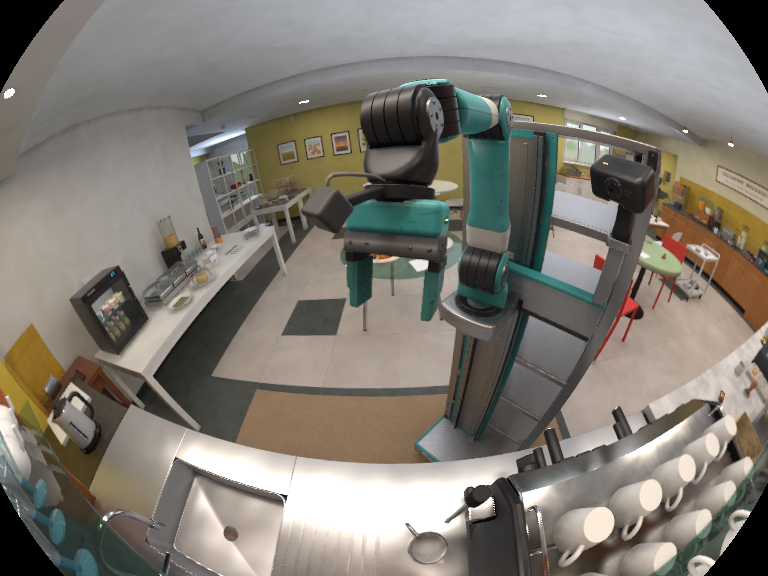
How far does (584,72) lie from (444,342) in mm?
3854

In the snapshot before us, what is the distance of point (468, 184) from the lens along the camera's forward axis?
2.262 ft

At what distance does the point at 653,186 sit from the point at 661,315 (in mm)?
3375

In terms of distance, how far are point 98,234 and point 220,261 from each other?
4.628 feet

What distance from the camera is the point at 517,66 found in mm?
2090

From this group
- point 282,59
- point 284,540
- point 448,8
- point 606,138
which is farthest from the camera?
point 282,59

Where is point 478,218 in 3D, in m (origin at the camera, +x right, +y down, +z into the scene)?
(0.205, -0.151, 0.525)

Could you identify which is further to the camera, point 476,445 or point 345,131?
point 345,131

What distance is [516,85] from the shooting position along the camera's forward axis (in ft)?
8.802

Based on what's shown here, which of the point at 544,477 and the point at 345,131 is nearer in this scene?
the point at 544,477

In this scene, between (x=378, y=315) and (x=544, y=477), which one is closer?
(x=544, y=477)

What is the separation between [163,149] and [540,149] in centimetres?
362.9

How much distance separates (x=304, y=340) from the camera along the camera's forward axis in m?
2.345

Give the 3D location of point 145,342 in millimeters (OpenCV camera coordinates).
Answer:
(-1771, 405, 1319)

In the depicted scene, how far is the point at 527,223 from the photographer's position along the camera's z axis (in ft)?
1.878

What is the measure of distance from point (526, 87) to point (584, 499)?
4.588 metres

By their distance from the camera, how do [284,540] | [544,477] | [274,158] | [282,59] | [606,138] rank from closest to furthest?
[544,477] → [606,138] → [284,540] → [282,59] → [274,158]

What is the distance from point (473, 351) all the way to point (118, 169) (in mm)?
3383

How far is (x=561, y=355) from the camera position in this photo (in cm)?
78.8

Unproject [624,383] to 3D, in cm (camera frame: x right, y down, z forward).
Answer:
(200.4, 79.6, 139.3)

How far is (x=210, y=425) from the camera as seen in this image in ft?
5.072

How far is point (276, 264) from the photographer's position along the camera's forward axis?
12.549ft

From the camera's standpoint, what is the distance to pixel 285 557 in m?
0.330
